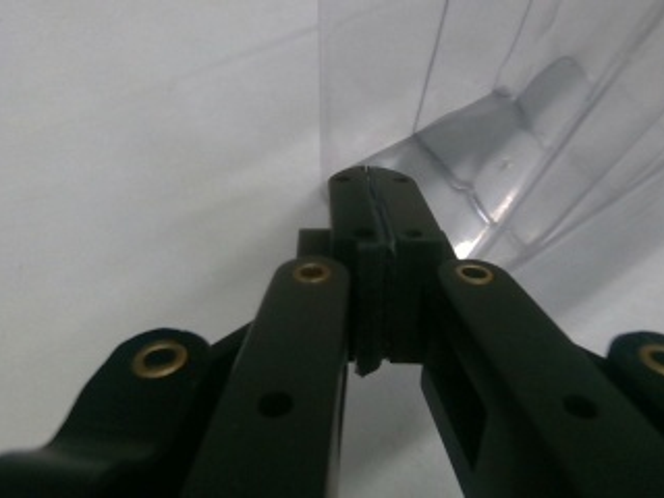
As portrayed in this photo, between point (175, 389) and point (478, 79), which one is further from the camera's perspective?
point (478, 79)

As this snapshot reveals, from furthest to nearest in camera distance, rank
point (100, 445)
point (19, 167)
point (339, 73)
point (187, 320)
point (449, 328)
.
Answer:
1. point (339, 73)
2. point (19, 167)
3. point (187, 320)
4. point (449, 328)
5. point (100, 445)

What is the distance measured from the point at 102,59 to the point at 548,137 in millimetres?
175

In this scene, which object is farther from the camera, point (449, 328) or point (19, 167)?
point (19, 167)

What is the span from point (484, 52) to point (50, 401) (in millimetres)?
195

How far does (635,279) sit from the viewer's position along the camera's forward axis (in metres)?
0.14

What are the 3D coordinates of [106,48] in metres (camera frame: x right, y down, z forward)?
(-0.091, -0.081, 0.181)

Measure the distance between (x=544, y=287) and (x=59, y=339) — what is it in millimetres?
142

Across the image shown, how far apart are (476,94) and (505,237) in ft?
0.21

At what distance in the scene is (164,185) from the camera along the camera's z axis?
0.495 ft

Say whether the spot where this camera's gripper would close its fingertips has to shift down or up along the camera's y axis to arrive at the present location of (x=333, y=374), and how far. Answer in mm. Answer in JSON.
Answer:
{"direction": "down", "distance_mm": 21}

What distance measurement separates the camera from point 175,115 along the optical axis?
0.17 meters

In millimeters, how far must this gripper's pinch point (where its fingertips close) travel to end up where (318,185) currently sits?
49

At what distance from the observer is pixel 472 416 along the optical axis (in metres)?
0.07

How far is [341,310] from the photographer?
7.3 centimetres

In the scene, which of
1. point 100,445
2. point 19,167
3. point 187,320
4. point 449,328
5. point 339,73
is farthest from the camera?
point 339,73

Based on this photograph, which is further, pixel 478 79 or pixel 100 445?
pixel 478 79

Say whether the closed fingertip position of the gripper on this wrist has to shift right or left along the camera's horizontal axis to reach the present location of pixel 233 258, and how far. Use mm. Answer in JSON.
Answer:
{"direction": "left", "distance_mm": 36}

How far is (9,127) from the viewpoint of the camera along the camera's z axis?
0.526 feet

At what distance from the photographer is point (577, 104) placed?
17.3 centimetres

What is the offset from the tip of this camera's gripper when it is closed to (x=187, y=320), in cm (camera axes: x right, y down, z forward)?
(-4.7, 2.5, 2.1)

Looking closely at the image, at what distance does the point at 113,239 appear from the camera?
0.14 meters

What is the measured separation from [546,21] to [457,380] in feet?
0.60

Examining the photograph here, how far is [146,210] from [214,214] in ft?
0.07

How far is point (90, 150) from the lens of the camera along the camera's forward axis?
15.7 centimetres

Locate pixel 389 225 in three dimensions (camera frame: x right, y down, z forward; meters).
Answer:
(0.012, -0.005, 0.095)

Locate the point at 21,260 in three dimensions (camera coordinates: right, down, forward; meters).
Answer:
(-0.094, 0.003, 0.136)
